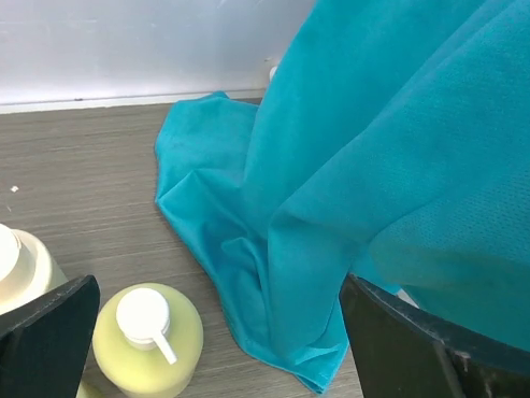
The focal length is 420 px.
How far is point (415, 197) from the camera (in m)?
0.163
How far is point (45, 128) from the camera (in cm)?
48.7
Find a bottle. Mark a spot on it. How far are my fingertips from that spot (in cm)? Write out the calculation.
Where the fingertips would meet: at (218, 285), depth ≈ 14.9 cm
Bottle: at (147, 342), depth ≈ 24.6 cm
Forward = object depth − fingertip depth = 24.6 − 14.9 = 9.7 cm
Right of the fingertips ≈ -4.2 cm
Down from the fingertips ≈ 4.5 cm
Total distance = √(forward² + right² + down²) = √(9.7² + (-4.2)² + 4.5²) = 11.5 cm
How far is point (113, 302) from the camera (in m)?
0.294
